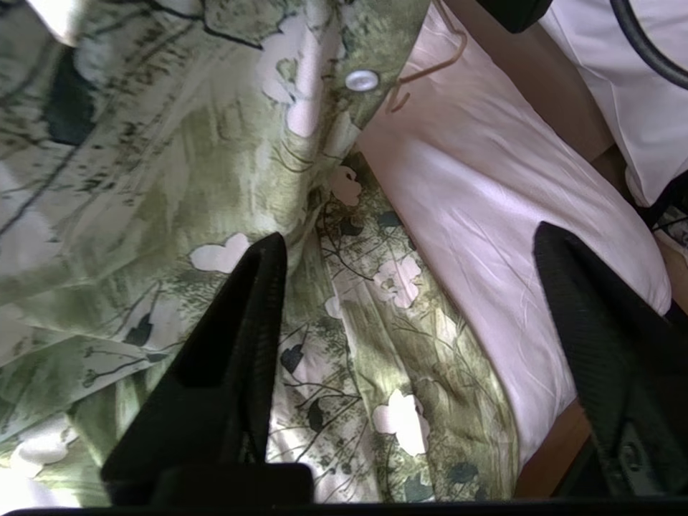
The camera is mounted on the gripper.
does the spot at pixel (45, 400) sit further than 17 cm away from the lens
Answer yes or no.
Yes
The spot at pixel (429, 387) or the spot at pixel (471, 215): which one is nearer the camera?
spot at pixel (429, 387)
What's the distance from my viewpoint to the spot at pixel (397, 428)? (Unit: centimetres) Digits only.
35.0
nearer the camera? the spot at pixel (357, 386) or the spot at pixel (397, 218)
spot at pixel (357, 386)
